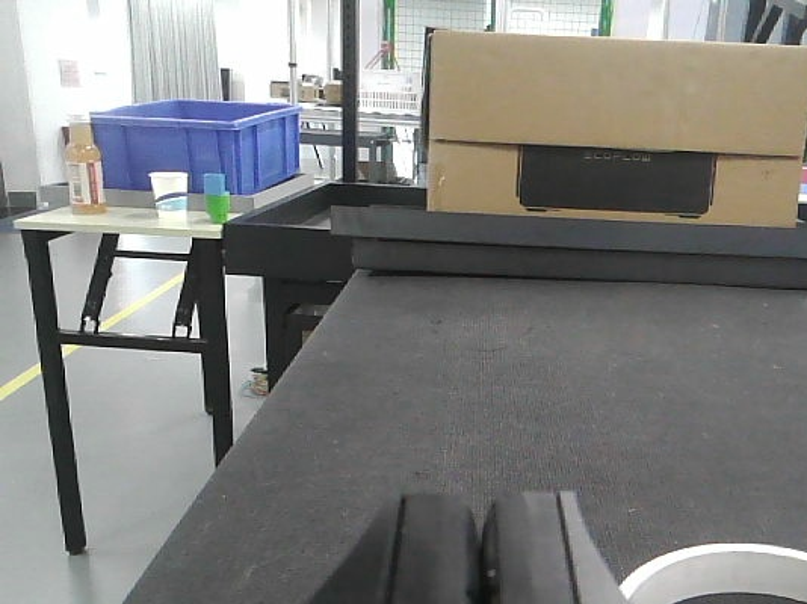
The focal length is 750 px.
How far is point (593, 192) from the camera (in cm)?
91.6
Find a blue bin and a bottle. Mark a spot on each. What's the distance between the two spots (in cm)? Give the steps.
Blue bin: at (247, 142), depth ≈ 146.8 cm
Bottle: at (85, 177), depth ≈ 135.3 cm
Gap in the image plane ≈ 26.8 cm
Depth gap = 146.8 - 135.3 = 11.5 cm
Distance = √(gap in the image plane² + depth gap²) = √(26.8² + 11.5²) = 29.2 cm
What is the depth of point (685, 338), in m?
0.730
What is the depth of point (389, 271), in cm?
94.9
